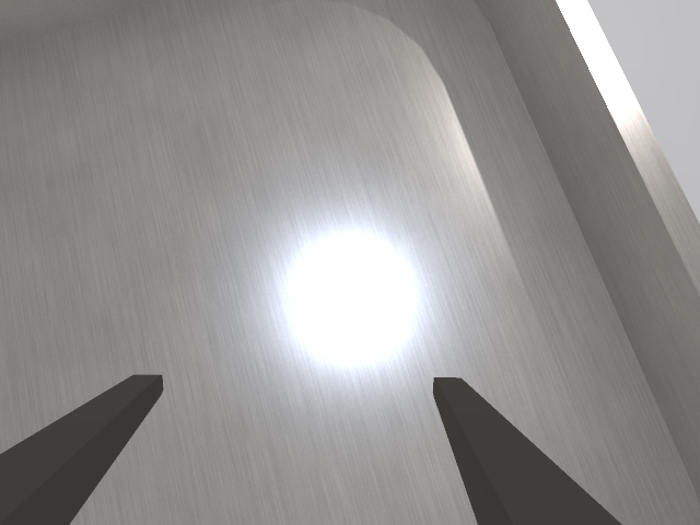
farther item, the spot at <68, 57> vs the spot at <24, 373> = spot at <68, 57>
depth at the tray @ <342, 254> (mm) = 151
spatial distance the spot at <68, 57> to the tray @ <342, 254> (mm) = 134
the spot at <462, 171> depth estimate (mm) = 154
